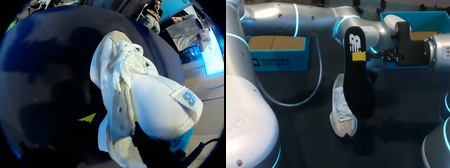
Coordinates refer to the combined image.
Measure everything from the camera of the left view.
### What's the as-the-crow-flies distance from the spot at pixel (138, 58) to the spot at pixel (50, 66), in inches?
About 6.8 in.

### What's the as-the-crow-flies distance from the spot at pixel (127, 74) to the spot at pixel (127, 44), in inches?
About 2.0 in.

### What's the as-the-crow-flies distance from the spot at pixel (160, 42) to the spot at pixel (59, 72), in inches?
About 20.2 in.

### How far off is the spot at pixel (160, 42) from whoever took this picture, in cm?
About 34.7 cm.

